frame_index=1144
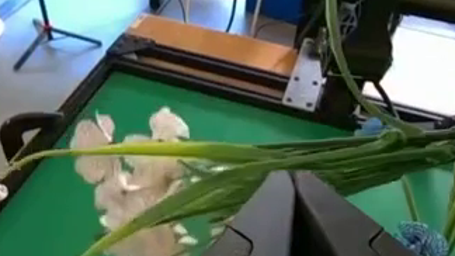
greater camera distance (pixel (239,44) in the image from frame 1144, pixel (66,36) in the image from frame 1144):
pixel (66,36) in the image from frame 1144
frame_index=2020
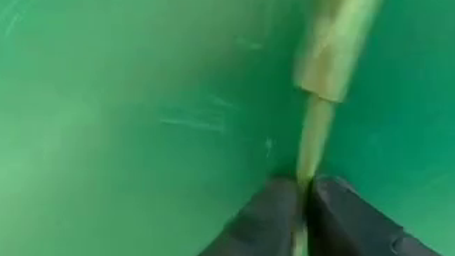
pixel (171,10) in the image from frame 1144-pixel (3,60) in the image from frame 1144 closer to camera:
pixel (3,60) in the image from frame 1144
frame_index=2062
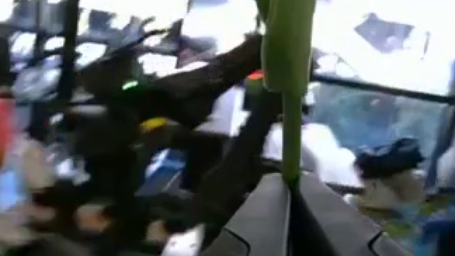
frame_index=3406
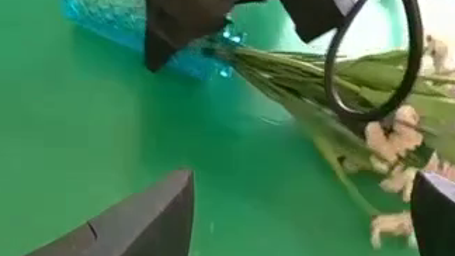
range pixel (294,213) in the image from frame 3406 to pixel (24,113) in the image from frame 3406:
19 cm
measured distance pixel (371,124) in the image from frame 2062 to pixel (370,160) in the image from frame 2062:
36 cm
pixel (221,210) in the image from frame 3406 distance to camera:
28 cm
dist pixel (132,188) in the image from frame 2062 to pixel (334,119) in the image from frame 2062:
323 cm
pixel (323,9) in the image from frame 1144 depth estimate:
86 cm
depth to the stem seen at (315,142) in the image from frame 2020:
9 cm
